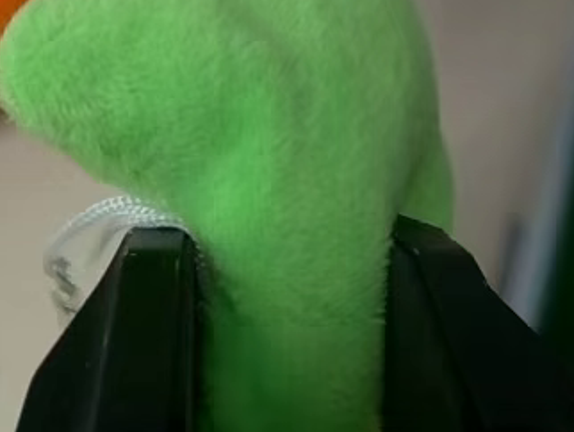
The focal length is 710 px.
[INFO] the toy at 259,184 to pixel 186,229 straight line (cm): 1
[INFO] the toy at 259,184 camera distance (cm): 8
[INFO] pixel 129,2 distance from viewpoint (cm): 8
[INFO] camera range to pixel 186,229 (cm): 9
[INFO] depth at pixel 98,102 (cm): 8
